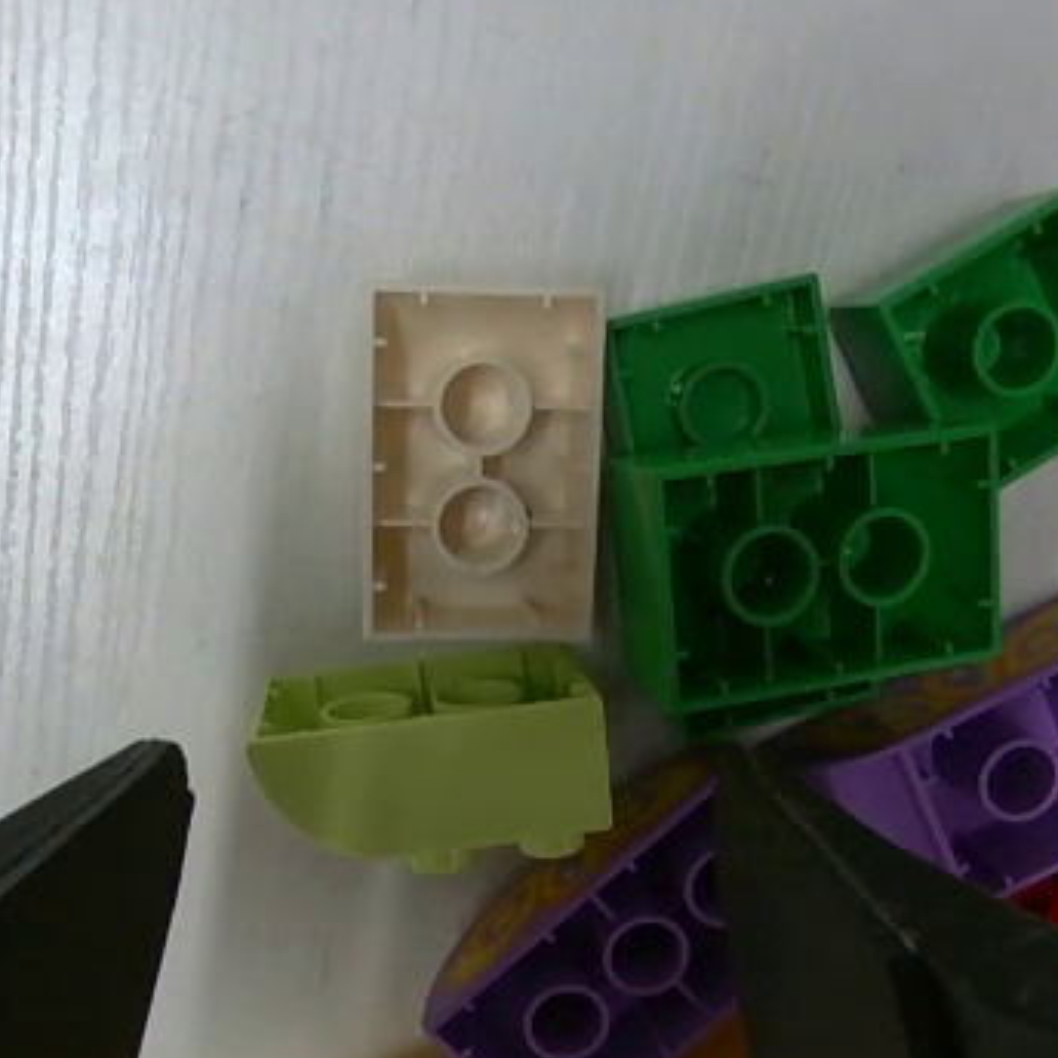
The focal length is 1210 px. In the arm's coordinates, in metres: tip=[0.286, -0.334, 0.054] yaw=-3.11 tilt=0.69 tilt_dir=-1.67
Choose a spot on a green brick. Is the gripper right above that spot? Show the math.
Green brick: at (1013, 333)
Spot straight below the gripper: (438, 749)
Gap right in the picture ≈ 0.082 m
Gap up in the picture ≈ 0.055 m
Picture right, in the arm's axes = (cos(yaw), sin(yaw)) = (cos(-3.11), sin(-3.11)) = (-1.000, -0.032)
Picture up, in the arm's axes = (-sin(yaw), cos(yaw)) = (0.032, -1.000)
Move = gap right × picture right + gap up × picture up = 0.082 × (-1.000, -0.032) + 0.055 × (0.032, -1.000) = (-0.080, -0.058) m
Target = tip + move = (0.286, -0.334) + (-0.080, -0.058) = (0.206, -0.392) m
Distance to move = √((-0.080)² + (-0.058)²) = 0.099 m
Lined up (within 0.02 m)? 0.099 ≥ 0.02, so no
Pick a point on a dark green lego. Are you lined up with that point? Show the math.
Dark green lego: at (727, 373)
Spot straight below the gripper: (438, 749)
Gap right in the picture ≈ 0.044 m
Gap up in the picture ≈ 0.050 m
Picture right, in the arm's axes = (cos(yaw), sin(yaw)) = (cos(-3.11), sin(-3.11)) = (-1.000, -0.032)
Picture up, in the arm's axes = (-sin(yaw), cos(yaw)) = (0.032, -1.000)
Move = gap right × picture right + gap up × picture up = 0.044 × (-1.000, -0.032) + 0.050 × (0.032, -1.000) = (-0.042, -0.051) m
Target = tip + move = (0.286, -0.334) + (-0.042, -0.051) = (0.244, -0.385) m
Distance to move = √((-0.042)² + (-0.051)²) = 0.066 m
Lined up (within 0.02 m)? 0.066 ≥ 0.02, so no
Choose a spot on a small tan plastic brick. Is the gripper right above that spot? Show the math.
Small tan plastic brick: at (487, 379)
Spot straight below the gripper: (438, 749)
Gap right in the picture ≈ 0.008 m
Gap up in the picture ≈ 0.049 m
Picture right, in the arm's axes = (cos(yaw), sin(yaw)) = (cos(-3.11), sin(-3.11)) = (-1.000, -0.032)
Picture up, in the arm's axes = (-sin(yaw), cos(yaw)) = (0.032, -1.000)
Move = gap right × picture right + gap up × picture up = 0.008 × (-1.000, -0.032) + 0.049 × (0.032, -1.000) = (-0.006, -0.049) m
Target = tip + move = (0.286, -0.334) + (-0.006, -0.049) = (0.280, -0.383) m
Distance to move = √((-0.006)² + (-0.049)²) = 0.049 m
Lined up (within 0.02 m)? 0.049 ≥ 0.02, so no
